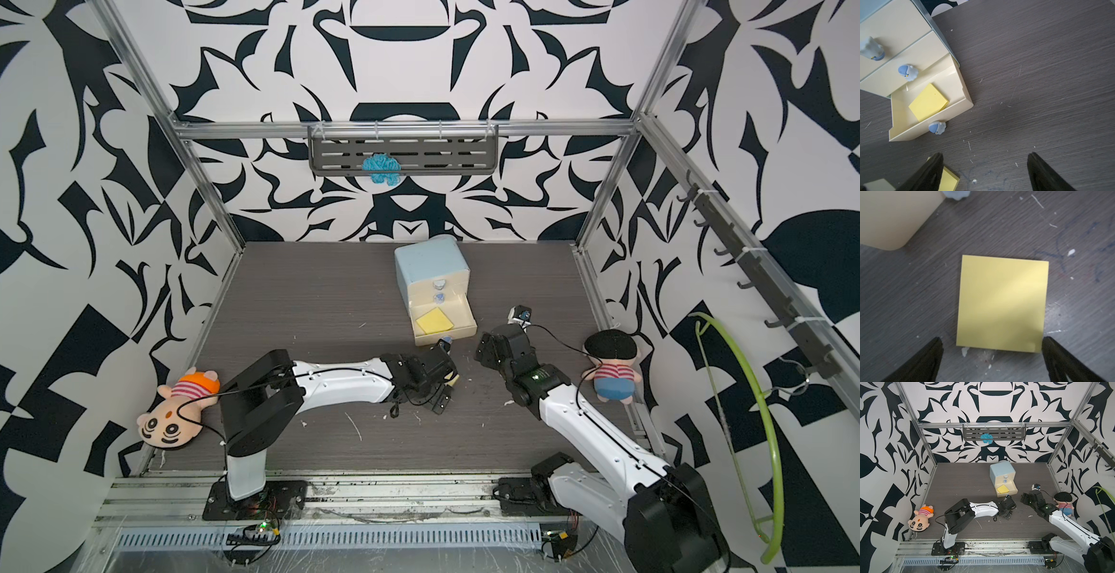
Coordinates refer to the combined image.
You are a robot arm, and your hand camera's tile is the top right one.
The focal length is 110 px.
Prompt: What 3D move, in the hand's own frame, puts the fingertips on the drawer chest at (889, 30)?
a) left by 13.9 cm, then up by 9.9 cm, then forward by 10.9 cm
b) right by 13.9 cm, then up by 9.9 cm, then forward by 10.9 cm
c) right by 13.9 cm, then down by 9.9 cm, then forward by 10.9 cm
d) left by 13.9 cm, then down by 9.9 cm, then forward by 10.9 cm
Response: a) left by 13.9 cm, then up by 9.9 cm, then forward by 10.9 cm

